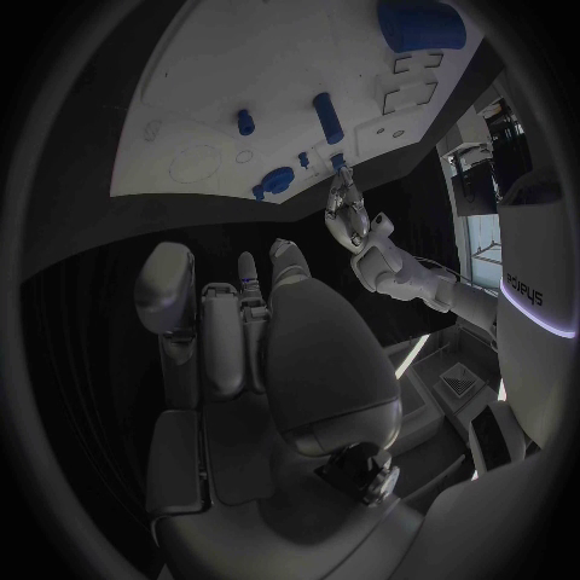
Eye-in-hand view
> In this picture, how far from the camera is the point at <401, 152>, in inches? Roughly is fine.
Depth: 12 in.
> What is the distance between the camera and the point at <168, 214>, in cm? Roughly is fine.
That's 22 cm.
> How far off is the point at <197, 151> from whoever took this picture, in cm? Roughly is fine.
Depth: 13 cm.
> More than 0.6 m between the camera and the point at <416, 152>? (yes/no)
No.
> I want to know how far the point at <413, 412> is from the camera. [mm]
I'd say 1609 mm.
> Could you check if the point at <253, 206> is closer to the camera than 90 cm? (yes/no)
Yes.
